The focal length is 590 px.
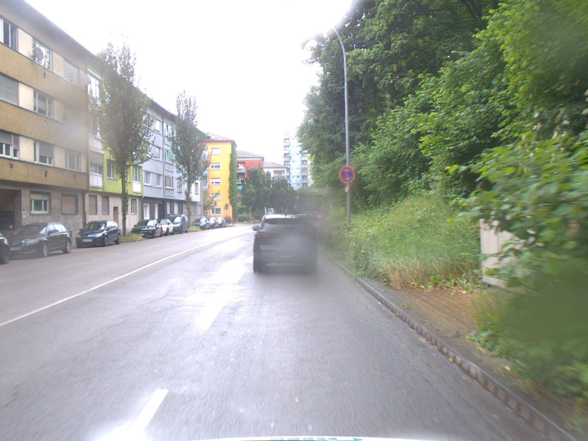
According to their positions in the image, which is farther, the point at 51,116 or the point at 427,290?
the point at 51,116

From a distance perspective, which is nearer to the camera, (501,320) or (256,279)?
(501,320)

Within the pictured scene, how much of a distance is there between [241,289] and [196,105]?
181 ft

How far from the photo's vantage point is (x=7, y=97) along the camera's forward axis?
1260 inches

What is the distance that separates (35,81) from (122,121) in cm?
741

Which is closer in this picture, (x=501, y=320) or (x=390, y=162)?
(x=501, y=320)

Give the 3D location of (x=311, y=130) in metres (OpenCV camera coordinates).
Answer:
(1.14, -5.48, 37.89)

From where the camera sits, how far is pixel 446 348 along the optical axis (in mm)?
7073

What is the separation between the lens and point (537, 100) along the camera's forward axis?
12609 millimetres

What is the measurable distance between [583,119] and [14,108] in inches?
1175

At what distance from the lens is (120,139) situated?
4176cm

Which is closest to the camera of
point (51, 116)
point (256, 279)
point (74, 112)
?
point (256, 279)

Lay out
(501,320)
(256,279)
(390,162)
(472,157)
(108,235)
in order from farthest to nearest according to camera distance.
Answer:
(108,235)
(390,162)
(472,157)
(256,279)
(501,320)

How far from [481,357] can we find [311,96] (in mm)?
33033

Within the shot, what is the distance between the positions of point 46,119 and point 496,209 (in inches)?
1423

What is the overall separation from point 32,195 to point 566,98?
31.5 metres

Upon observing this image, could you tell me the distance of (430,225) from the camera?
54.9ft

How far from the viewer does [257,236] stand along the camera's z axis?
1584 cm

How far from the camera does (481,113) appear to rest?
1641 cm

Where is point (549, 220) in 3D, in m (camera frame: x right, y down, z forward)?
(1.96, 0.00, 4.60)

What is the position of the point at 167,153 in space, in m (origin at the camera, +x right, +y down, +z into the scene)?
(-15.01, -7.57, 69.79)

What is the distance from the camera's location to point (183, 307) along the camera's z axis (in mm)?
10476

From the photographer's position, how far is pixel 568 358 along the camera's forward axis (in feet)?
15.9
